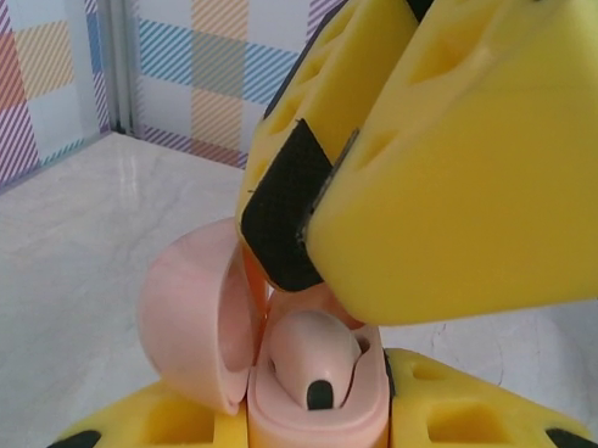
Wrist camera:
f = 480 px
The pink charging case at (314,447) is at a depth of 60 mm.
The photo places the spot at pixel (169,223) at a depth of 576 mm.
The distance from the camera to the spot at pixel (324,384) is 64 mm.
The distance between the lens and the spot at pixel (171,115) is 786 mm.
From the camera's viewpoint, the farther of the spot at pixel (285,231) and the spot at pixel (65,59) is the spot at pixel (65,59).
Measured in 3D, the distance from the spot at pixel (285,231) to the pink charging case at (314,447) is 31 mm.
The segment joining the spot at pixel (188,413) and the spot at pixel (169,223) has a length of 526 mm.
